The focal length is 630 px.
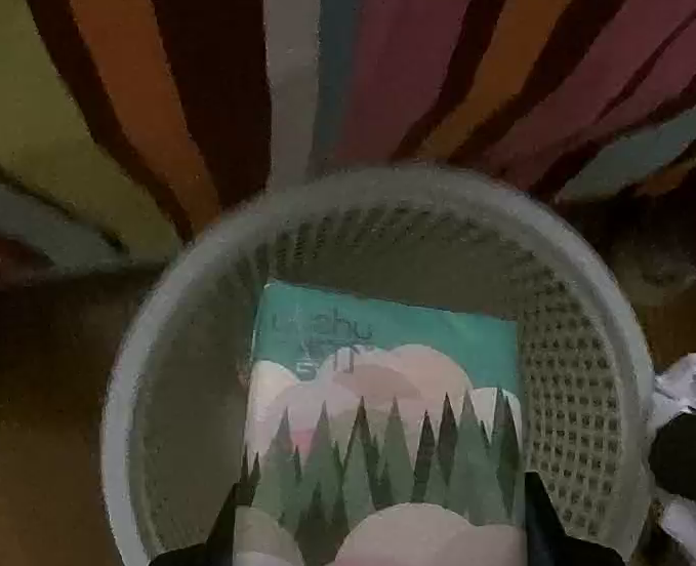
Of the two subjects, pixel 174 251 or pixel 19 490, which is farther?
pixel 19 490

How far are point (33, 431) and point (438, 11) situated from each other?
1.425ft

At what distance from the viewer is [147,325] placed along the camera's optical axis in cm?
23.3

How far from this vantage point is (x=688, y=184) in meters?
0.345

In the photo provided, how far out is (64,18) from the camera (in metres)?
0.113

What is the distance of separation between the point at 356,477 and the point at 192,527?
0.725ft

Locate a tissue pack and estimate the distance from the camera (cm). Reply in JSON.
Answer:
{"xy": [384, 483], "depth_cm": 9.6}

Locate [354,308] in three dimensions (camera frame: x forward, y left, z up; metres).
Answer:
(0.113, -0.001, -0.004)

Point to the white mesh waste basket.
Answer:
[160,402]

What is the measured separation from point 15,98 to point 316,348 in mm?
98

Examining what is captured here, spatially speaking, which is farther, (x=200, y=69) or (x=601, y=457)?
(x=601, y=457)

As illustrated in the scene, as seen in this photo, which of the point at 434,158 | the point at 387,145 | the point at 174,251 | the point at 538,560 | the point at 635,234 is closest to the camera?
the point at 538,560

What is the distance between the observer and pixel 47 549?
42.8 cm

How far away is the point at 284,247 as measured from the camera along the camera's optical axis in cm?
28.5

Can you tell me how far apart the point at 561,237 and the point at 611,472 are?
0.399ft

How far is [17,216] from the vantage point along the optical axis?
21.4 cm

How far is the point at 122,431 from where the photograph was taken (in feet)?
0.749

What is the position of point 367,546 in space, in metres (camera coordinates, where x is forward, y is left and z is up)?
(0.089, -0.003, -0.039)

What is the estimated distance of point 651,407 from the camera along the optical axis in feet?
0.487
